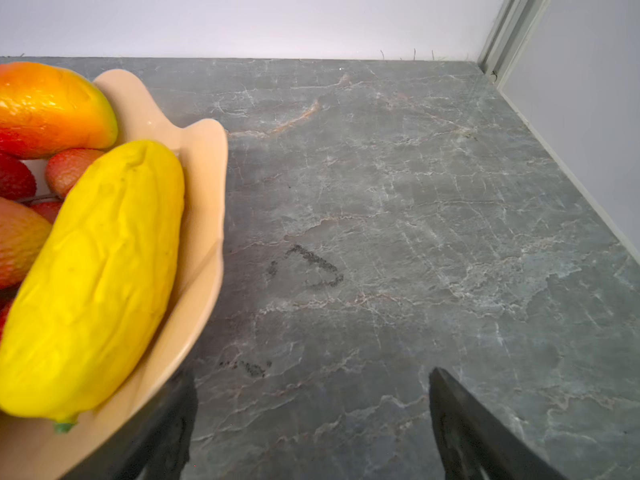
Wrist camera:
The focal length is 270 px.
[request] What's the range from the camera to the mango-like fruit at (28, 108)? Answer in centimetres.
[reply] 14.2cm
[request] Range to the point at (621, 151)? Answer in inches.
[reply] 9.1in
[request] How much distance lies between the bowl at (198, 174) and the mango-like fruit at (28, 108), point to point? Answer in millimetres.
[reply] 101mm
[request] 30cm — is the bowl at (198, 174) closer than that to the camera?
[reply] yep
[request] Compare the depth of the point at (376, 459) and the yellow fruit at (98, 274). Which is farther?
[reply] the point at (376, 459)
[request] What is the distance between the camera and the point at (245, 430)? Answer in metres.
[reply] 0.130m
